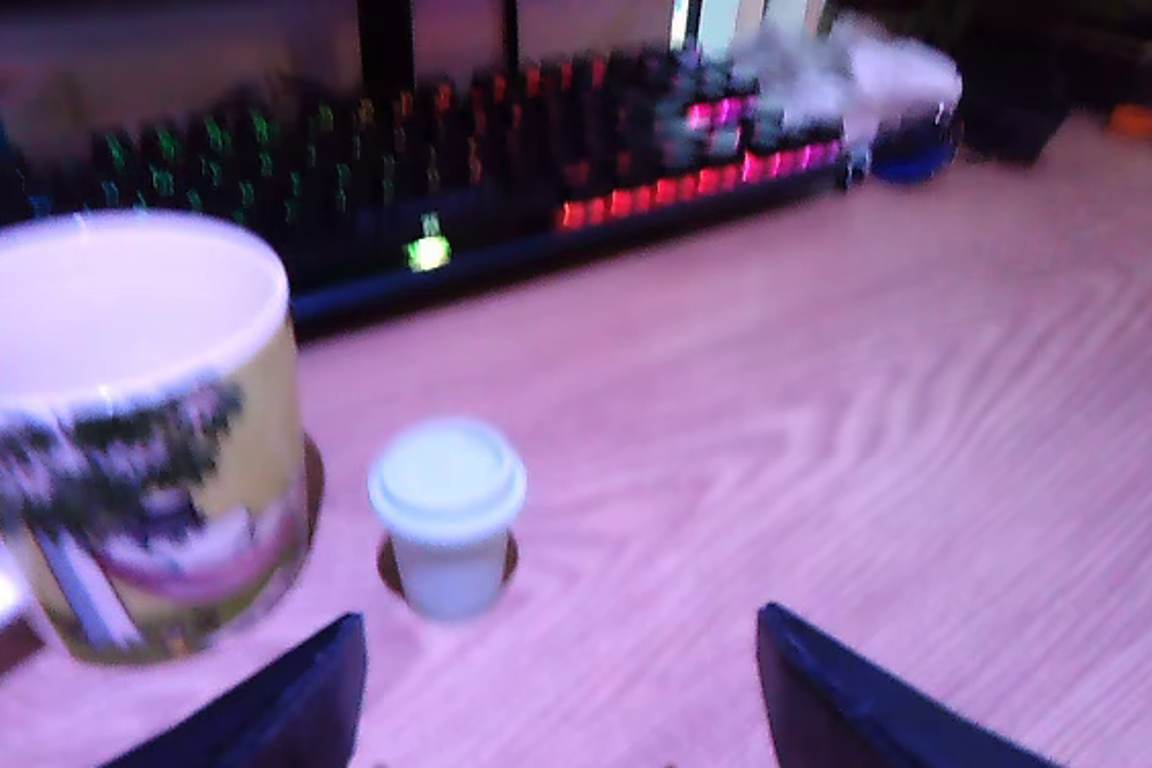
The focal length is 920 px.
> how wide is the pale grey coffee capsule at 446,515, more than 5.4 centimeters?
No
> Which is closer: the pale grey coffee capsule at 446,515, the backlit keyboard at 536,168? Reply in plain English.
It looks like the pale grey coffee capsule is nearer.
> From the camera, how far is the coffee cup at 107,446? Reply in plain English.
Close to 17.4 centimeters.
